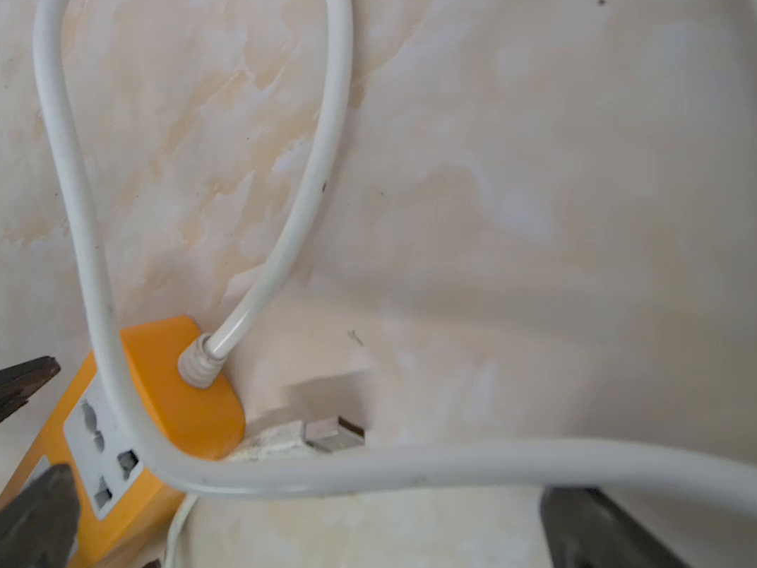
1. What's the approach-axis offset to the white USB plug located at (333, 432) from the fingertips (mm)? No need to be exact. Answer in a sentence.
Ignoring sideways offset, the white USB plug located at (333, 432) is ahead of the fingertips along the tool axis by 33 millimetres.
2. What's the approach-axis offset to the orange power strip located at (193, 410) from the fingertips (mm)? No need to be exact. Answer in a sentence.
Ignoring sideways offset, the orange power strip located at (193, 410) is ahead of the fingertips along the tool axis by 43 millimetres.
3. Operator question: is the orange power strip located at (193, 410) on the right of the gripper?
No.
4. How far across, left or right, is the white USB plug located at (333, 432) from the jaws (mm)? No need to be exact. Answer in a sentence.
To line the gripper up with the white USB plug located at (333, 432), it needs to move 6 millimetres right.
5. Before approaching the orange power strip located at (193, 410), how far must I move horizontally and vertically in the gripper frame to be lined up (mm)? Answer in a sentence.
The sideways and vertical offset from the gripper's axis to the orange power strip located at (193, 410) is 36 millimetres left and 23 millimetres down.
